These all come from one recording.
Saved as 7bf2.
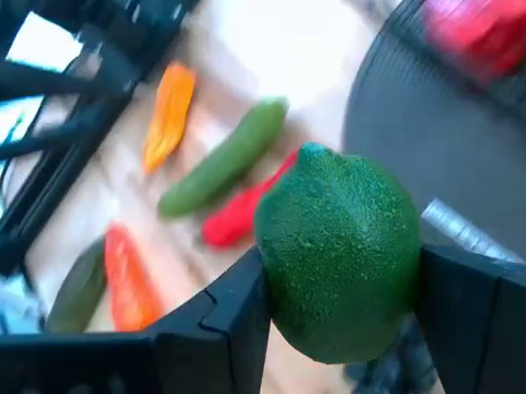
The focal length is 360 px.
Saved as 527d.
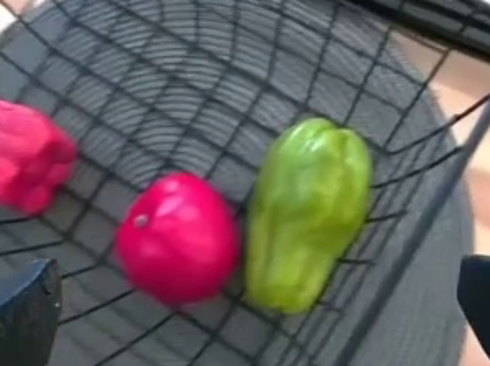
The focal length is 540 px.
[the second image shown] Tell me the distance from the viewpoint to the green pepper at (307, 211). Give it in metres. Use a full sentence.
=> The camera's distance to the green pepper at (307, 211) comes out to 0.268 meters.
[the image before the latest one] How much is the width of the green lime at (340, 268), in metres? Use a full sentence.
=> The breadth of the green lime at (340, 268) is about 0.041 meters.
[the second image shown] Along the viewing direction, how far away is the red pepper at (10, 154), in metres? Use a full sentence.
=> The red pepper at (10, 154) has a depth from the camera of 0.303 meters.
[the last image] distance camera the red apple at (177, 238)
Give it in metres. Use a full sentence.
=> Looking through the camera, the red apple at (177, 238) is about 0.274 meters away.
